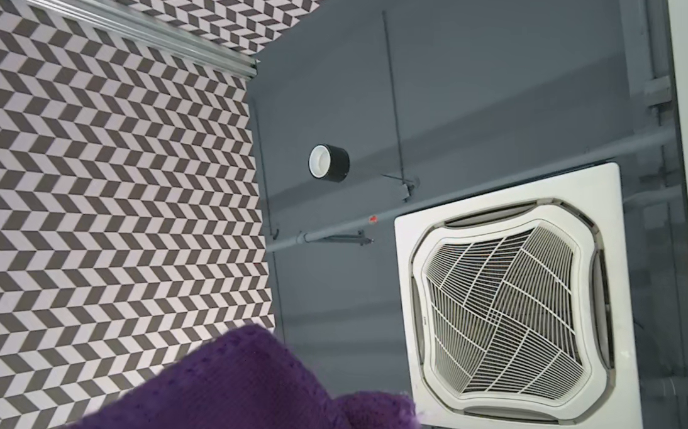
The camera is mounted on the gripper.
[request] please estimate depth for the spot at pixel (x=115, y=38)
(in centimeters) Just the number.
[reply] 72.9
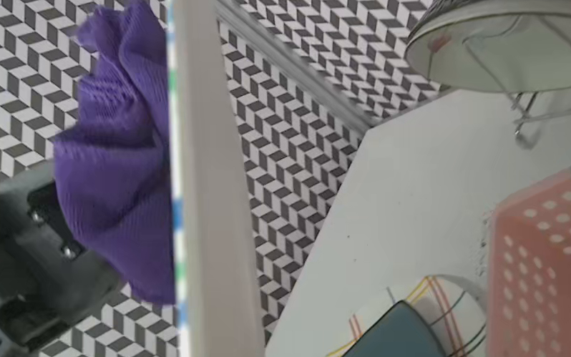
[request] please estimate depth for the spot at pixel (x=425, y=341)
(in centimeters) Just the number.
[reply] 46.7
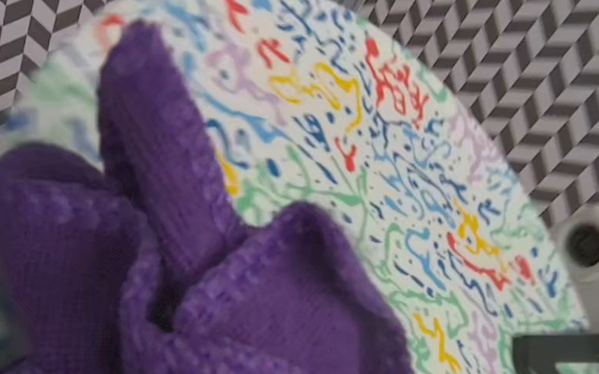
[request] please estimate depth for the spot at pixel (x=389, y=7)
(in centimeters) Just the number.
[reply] 76.2
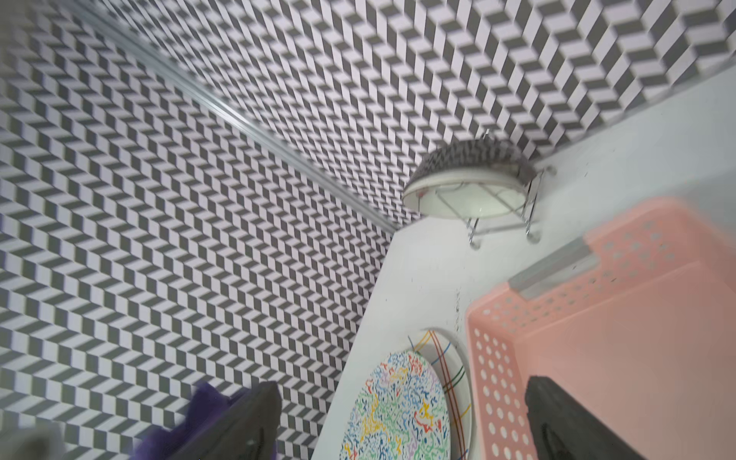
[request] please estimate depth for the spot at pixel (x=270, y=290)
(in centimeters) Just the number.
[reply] 65.5
